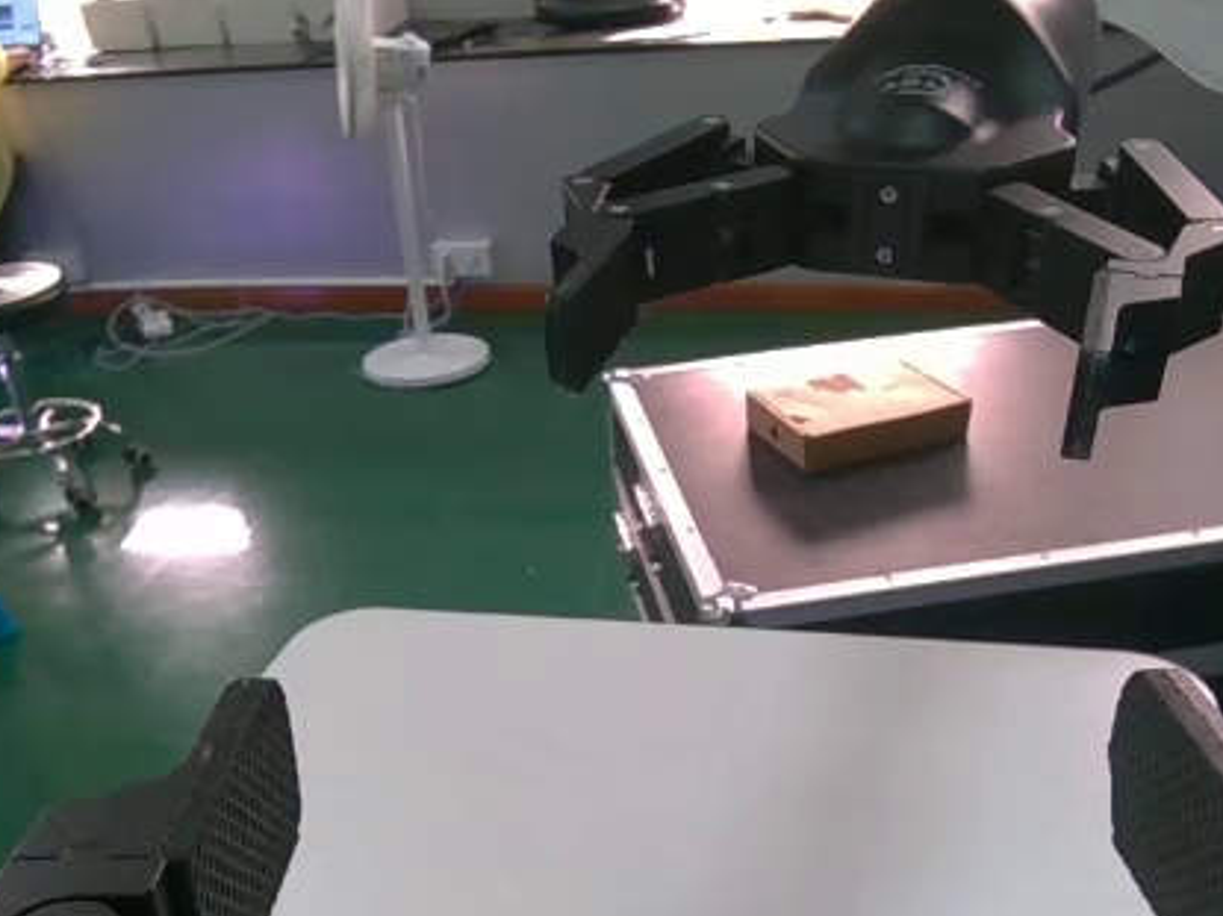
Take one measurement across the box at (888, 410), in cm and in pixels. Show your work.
Actual size ~ 26.3 cm
Edge pixels: (753, 430), (969, 399)
Size in the image = sqrt((969 - 753)**2 + (430 - 399)**2) = 218 px
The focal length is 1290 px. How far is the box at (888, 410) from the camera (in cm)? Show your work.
Depth = focal length * actual size / size in the image = 1290 * 26.3 / 218 = 155.6 cm
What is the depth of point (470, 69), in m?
3.296
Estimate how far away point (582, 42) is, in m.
3.193
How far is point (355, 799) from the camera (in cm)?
70.2
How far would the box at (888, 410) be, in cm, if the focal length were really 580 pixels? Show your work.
Depth = focal length * actual size / size in the image = 580 * 26.3 / 218 = 70.0 cm
